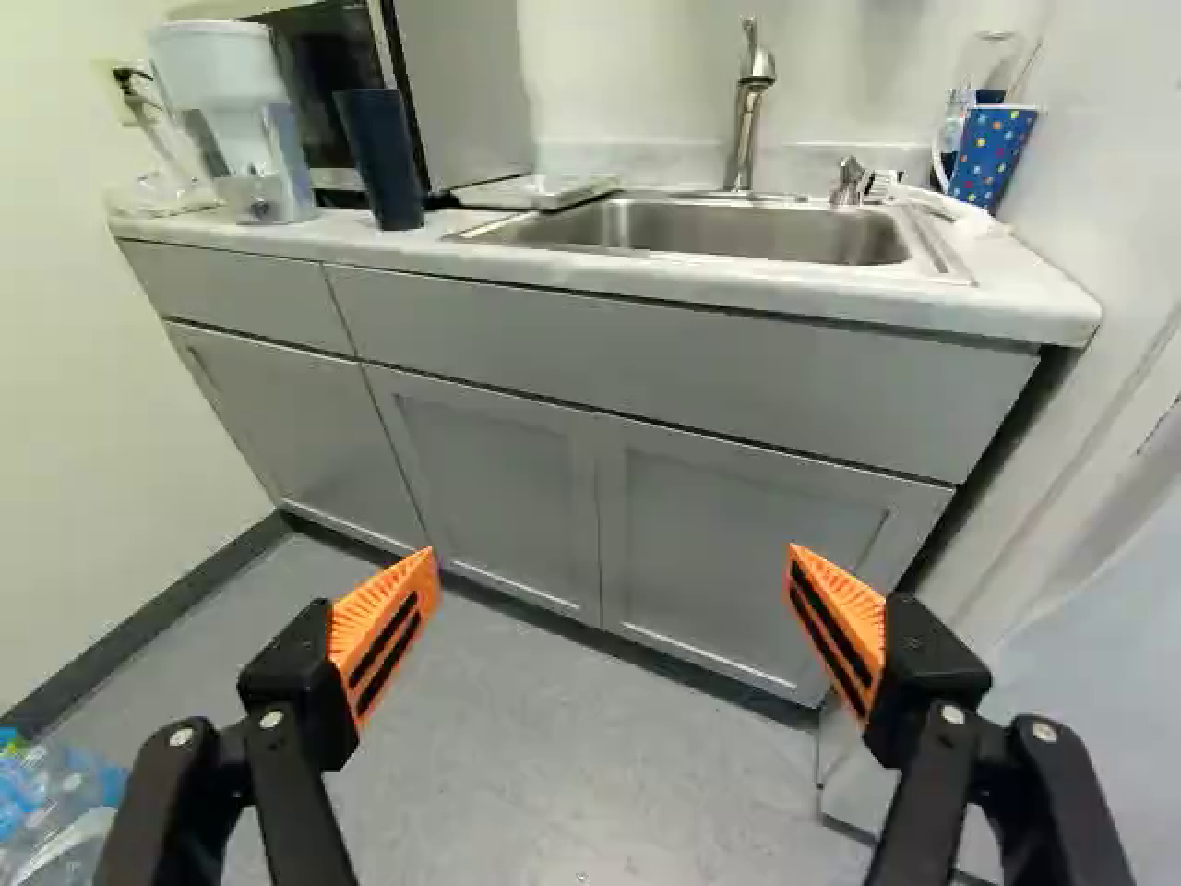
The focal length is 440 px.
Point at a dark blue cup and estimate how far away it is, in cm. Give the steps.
Location: (381, 161)
Edge pixels: (355, 165), (413, 150)
Size in pixels = √((413 − 355)² + (165 − 150)²) = 60 px
True size ≈ 8.1 cm
Depth = focal length × true size / size in pixels = 440 × 8.1 / 60 = 59.4 cm
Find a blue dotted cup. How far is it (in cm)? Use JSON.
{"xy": [991, 154], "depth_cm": 61.2}
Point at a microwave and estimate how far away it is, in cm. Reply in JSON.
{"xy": [449, 93], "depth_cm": 74.1}
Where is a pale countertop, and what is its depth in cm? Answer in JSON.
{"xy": [692, 281], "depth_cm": 46.8}
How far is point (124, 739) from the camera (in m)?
0.843
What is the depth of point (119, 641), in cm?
98.3
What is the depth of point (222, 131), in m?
0.616
